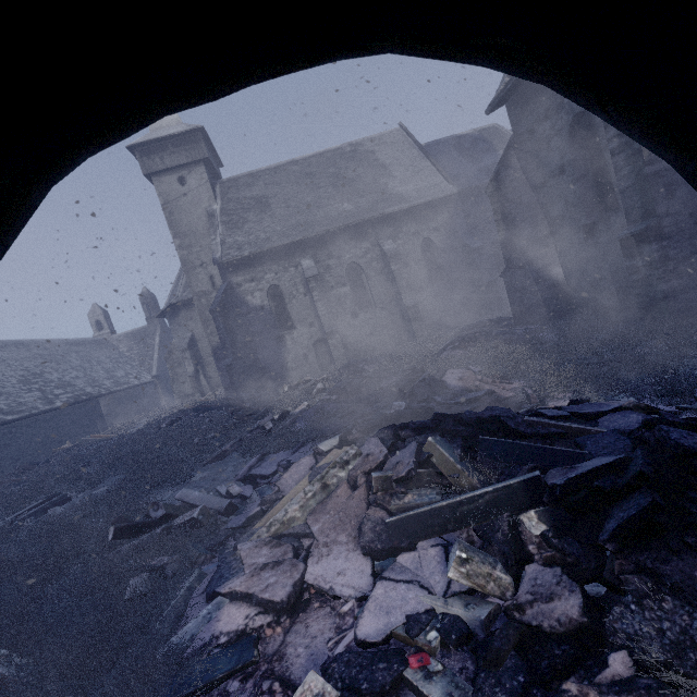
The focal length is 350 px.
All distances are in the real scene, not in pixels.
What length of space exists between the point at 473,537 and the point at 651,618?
1.29 metres

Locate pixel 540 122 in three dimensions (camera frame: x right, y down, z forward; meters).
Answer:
(5.39, -6.34, 9.78)

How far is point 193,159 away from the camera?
20047mm

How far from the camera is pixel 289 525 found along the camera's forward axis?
395 centimetres

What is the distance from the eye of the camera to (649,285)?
663 cm

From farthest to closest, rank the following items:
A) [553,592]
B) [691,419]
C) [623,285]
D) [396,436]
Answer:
1. [623,285]
2. [396,436]
3. [691,419]
4. [553,592]

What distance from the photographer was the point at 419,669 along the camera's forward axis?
2068 millimetres

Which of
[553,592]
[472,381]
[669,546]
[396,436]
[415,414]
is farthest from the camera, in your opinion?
[472,381]

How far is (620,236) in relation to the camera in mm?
6836

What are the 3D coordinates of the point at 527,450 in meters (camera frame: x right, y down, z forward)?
(1.69, 0.96, 3.28)

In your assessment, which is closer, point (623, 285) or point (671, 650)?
point (671, 650)

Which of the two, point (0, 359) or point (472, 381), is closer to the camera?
point (472, 381)

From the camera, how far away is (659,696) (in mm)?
1473

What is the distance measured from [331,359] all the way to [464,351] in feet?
31.0

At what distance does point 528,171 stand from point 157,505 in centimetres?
1254

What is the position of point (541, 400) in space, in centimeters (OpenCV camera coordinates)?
(290, 78, 523)

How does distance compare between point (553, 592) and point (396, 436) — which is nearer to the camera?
point (553, 592)

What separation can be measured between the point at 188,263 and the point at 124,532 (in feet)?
60.1

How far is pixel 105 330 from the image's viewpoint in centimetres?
3888

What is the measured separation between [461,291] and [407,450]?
16.9 metres

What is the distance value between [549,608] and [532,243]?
11252 millimetres

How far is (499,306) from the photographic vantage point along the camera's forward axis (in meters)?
18.0

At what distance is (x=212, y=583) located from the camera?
3.39 m
